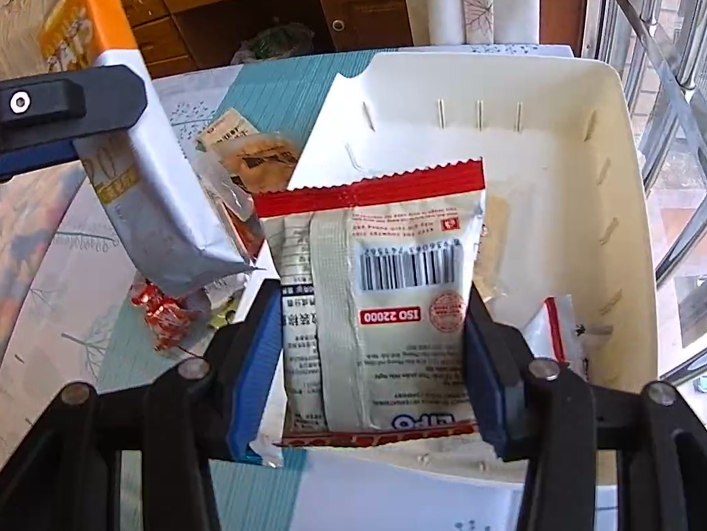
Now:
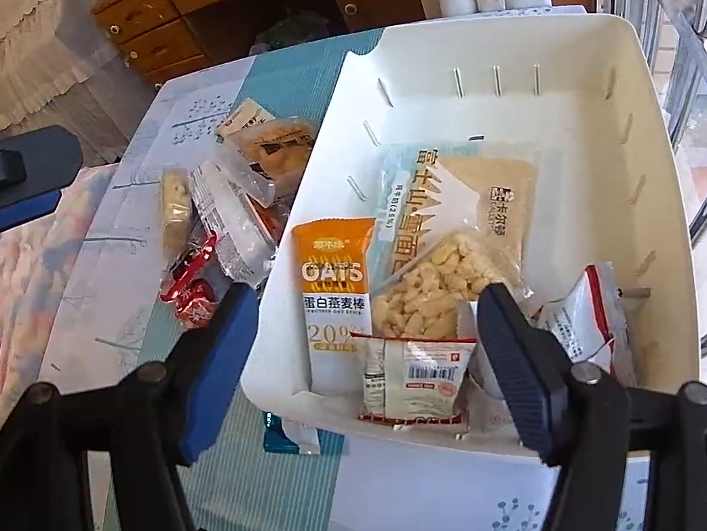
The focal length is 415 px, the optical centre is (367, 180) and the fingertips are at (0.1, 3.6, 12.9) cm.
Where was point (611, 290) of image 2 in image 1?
[569, 322]
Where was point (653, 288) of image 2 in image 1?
[615, 326]
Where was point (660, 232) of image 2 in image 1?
[627, 272]
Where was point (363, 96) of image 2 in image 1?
[347, 118]
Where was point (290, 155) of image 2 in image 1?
[271, 171]
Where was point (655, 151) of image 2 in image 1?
[628, 194]
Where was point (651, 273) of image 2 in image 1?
[615, 312]
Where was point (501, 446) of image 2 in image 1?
[460, 469]
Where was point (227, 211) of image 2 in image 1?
[204, 220]
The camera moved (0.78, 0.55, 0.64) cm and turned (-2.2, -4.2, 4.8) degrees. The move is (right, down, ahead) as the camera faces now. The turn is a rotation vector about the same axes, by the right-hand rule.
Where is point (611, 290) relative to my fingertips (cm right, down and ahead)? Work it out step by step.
In image 1: (569, 322)
Lens distortion: too large to triangulate
Depth by eye: about 20.1 cm
Right of the camera: about 13.9 cm
Down from the camera: about 6.3 cm
Offset = (right, down, depth) - fingertips = (13.9, 6.3, 20.1) - (0.1, 3.6, 12.9) = (13.8, 2.7, 7.2) cm
Would the fingertips close on that exact spot? no
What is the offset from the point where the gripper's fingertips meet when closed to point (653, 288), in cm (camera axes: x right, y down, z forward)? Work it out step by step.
In image 1: (615, 326)
Lens distortion: too large to triangulate
Depth by eye: about 21.3 cm
Right of the camera: about 18.3 cm
Down from the camera: about 6.9 cm
Offset = (right, down, depth) - fingertips = (18.3, 6.9, 21.3) - (0.1, 3.6, 12.9) = (18.2, 3.3, 8.4) cm
Would the fingertips close on that exact spot? no
